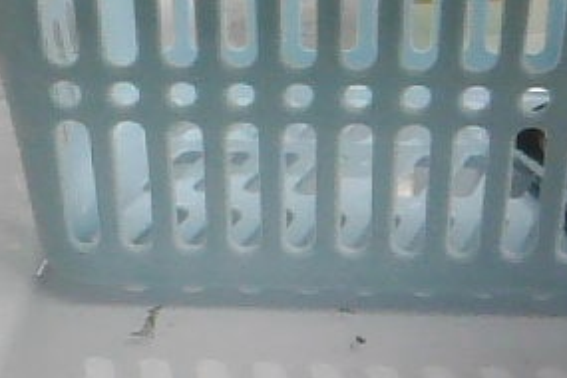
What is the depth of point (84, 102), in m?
0.321
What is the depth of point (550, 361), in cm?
33.6
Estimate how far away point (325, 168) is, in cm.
33.0
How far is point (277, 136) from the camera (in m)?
0.325
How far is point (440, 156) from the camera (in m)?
0.325
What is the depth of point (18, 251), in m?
0.394
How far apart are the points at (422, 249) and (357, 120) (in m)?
0.058
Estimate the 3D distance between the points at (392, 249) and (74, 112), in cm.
12.0
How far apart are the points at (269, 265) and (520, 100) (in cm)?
10.8
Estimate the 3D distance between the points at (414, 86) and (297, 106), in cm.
3.9
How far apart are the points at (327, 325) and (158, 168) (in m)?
0.086
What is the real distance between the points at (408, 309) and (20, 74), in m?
0.163
